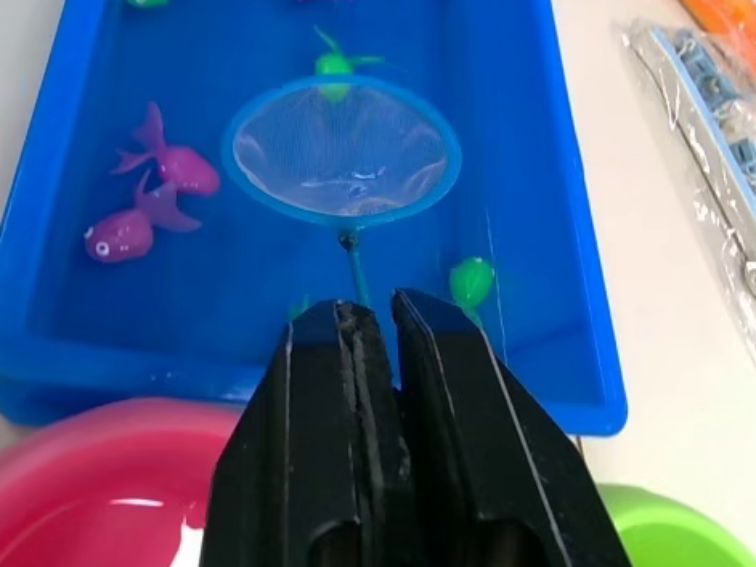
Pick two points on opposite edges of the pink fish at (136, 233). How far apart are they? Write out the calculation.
Real span ≈ 3.4 cm
Edge pixels: (108, 262), (175, 195)
Apparent span = sqrt((175 - 108)^2 + (262 - 195)^2) = 95 px
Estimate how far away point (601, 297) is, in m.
0.219
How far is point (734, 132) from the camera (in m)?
0.426
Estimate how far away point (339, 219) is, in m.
0.190
